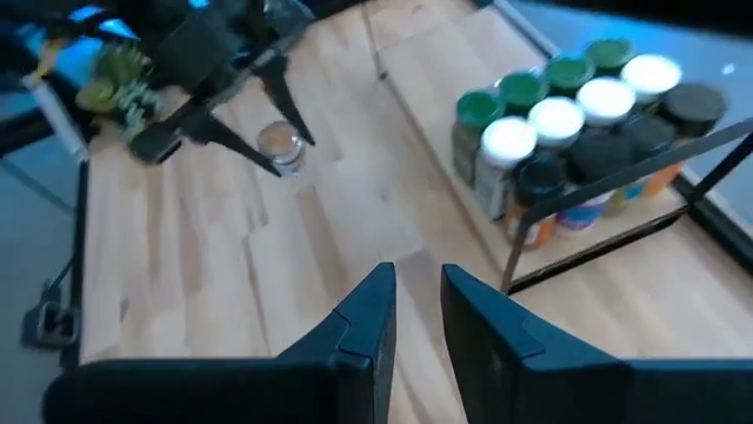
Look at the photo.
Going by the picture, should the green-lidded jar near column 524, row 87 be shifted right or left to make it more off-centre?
right
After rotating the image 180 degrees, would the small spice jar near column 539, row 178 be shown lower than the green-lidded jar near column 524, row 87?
no
